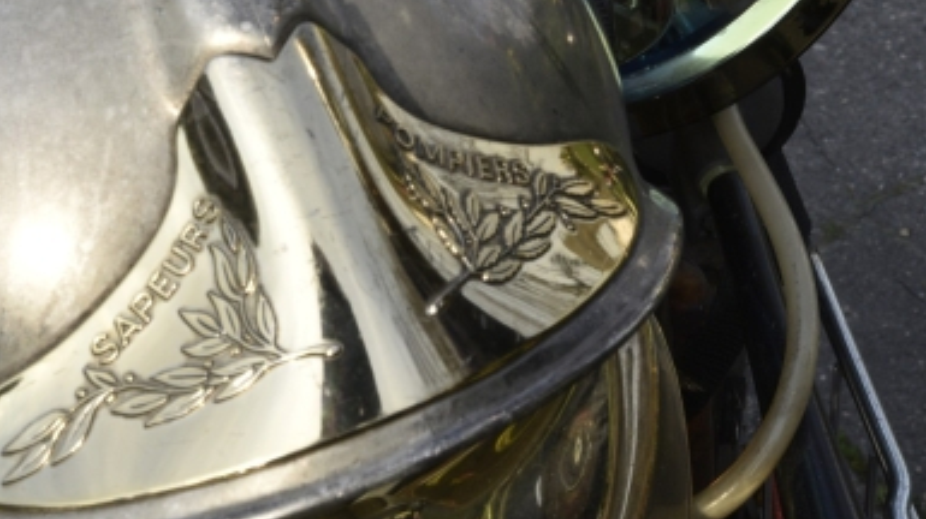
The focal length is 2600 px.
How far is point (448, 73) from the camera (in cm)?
71.1
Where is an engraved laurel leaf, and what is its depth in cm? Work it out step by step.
Pixel: (186, 383)
Edge pixels: (3, 479), (270, 303)
Size in pixels = sqrt((270 - 3)^2 + (479 - 303)^2) = 320 px
Actual size: about 8.2 cm
Depth = focal length * actual size / size in pixels = 2600 * 8.2 / 320 = 66.6 cm
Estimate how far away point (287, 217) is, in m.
0.67
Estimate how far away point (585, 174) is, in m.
0.73
